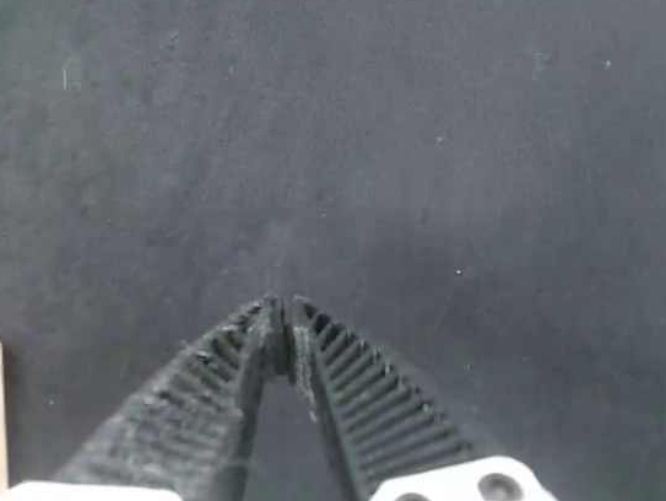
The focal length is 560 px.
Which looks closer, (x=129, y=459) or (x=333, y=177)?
(x=129, y=459)

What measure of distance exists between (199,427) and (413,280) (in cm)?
11.2

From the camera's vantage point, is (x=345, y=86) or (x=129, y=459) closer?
(x=129, y=459)

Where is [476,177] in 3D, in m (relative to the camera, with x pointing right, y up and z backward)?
(0.051, 0.026, -0.196)

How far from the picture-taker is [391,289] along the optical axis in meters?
0.188

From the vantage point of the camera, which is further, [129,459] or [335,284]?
[335,284]

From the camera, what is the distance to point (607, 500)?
18.7 cm

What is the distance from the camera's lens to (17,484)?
16.8 centimetres

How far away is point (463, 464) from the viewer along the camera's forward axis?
82 millimetres

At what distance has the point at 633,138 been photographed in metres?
0.203

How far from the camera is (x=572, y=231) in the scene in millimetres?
197

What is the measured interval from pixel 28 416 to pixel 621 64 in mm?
234

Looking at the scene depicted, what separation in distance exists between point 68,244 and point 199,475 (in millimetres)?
123

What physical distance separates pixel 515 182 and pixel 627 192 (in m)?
0.041

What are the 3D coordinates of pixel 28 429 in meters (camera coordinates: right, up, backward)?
(-0.093, -0.054, -0.171)

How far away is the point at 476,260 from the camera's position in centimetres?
19.2

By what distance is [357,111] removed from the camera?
0.194m

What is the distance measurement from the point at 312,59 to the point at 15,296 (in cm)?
12.5

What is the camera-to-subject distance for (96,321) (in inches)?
6.99

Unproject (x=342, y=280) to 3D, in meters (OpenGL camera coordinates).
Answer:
(0.003, -0.010, -0.187)

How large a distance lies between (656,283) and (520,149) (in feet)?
0.218
